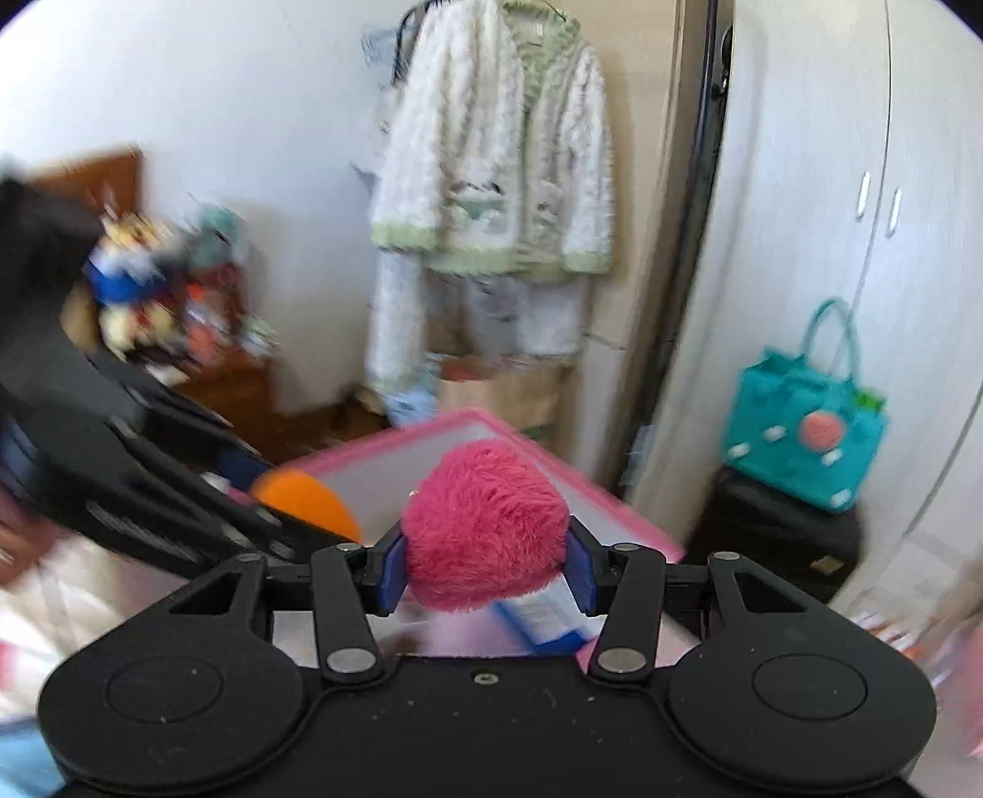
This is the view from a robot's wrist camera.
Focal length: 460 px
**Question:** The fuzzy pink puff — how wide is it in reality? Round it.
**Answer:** 5 cm.

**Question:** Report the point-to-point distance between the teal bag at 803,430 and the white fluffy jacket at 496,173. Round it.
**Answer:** 74 cm.

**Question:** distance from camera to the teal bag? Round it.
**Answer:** 65 cm.

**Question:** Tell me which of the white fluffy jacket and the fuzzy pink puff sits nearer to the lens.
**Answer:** The fuzzy pink puff.

